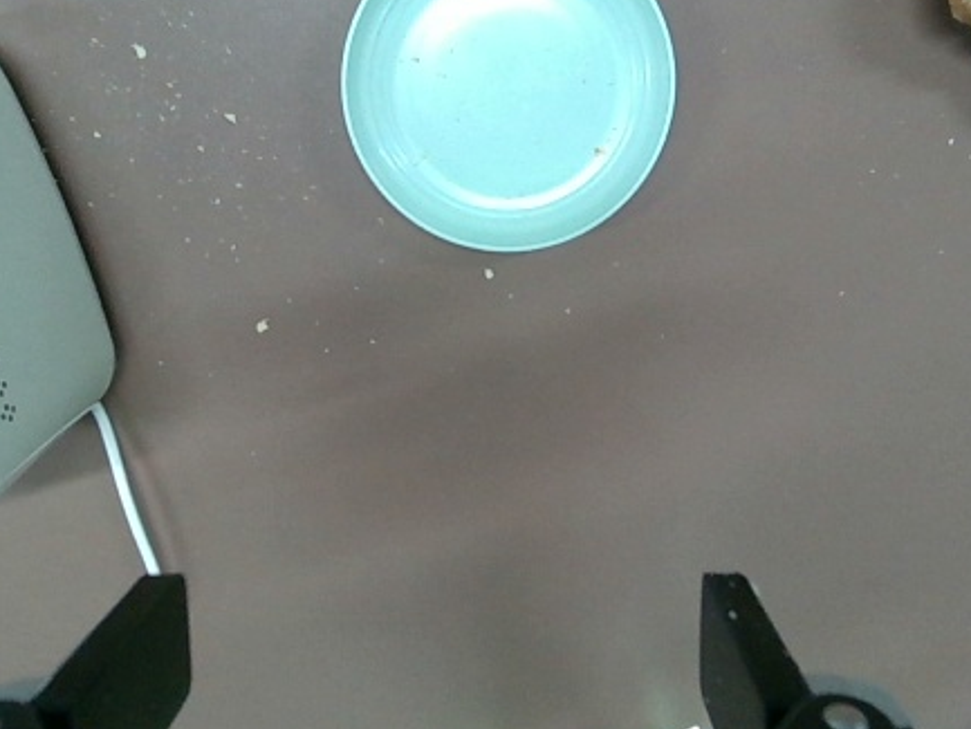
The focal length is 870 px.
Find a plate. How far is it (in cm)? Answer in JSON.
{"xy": [507, 68], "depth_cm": 53.0}
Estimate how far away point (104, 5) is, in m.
0.513
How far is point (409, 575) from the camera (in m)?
0.613
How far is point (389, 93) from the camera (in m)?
0.528
